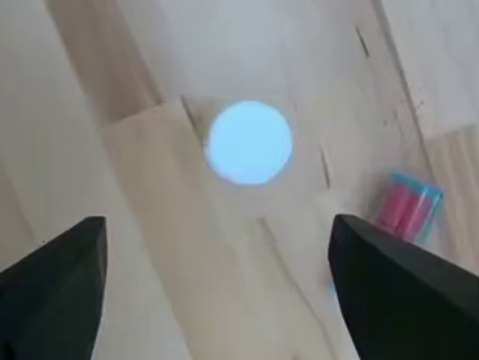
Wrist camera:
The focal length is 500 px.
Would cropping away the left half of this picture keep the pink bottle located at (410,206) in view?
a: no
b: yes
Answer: b: yes
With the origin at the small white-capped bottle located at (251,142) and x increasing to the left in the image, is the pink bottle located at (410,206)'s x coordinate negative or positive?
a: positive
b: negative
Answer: b: negative
